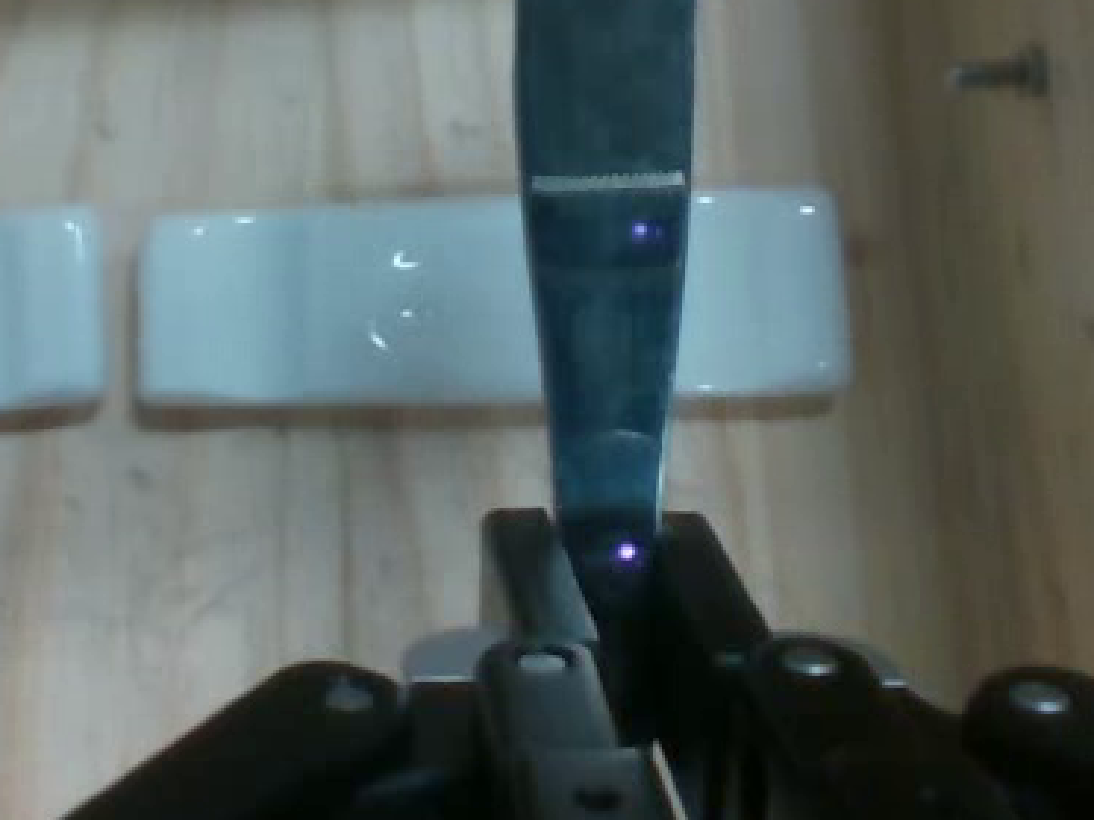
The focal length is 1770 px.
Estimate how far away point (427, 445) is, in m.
0.29
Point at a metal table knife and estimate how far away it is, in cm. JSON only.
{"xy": [610, 27], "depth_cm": 17.3}
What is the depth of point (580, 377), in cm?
18.0
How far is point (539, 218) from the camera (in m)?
0.18
